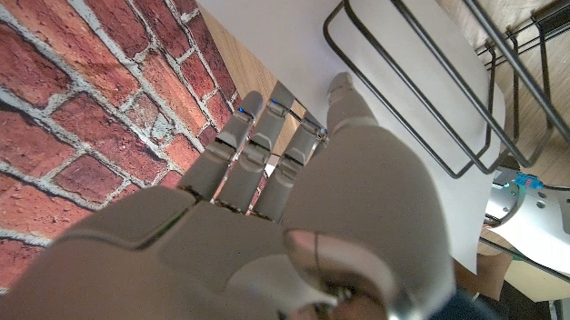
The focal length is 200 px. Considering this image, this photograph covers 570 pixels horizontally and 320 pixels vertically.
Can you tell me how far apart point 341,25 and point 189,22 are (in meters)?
0.413

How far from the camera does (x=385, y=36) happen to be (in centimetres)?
17.0

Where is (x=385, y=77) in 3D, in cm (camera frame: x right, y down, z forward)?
(7.6, -5.8, 15.6)

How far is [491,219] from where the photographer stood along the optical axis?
25.8 cm

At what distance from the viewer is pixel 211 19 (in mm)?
449

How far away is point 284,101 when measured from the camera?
0.135 meters

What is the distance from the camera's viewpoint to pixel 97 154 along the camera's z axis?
35.3 centimetres

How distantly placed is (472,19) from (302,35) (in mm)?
249

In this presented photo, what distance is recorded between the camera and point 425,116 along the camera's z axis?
0.165 meters

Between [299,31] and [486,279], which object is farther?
[486,279]

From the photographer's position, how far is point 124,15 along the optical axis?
1.139ft

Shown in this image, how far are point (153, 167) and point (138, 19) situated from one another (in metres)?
0.255

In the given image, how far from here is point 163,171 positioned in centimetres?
46.2

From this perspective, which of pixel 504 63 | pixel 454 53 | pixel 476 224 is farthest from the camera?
pixel 504 63

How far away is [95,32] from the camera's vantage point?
32.3 cm

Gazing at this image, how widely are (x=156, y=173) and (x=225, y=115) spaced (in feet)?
0.720

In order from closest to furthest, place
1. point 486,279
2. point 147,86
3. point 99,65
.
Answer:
point 99,65
point 147,86
point 486,279

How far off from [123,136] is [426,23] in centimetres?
47.8

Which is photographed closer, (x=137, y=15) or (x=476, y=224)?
(x=476, y=224)

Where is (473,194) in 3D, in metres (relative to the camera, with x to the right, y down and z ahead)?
(0.166, 0.028, 0.176)

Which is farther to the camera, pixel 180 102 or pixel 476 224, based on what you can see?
pixel 180 102

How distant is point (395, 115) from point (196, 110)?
0.456 m

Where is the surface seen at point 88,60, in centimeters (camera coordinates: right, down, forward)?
(-30.3, -14.2, 32.3)
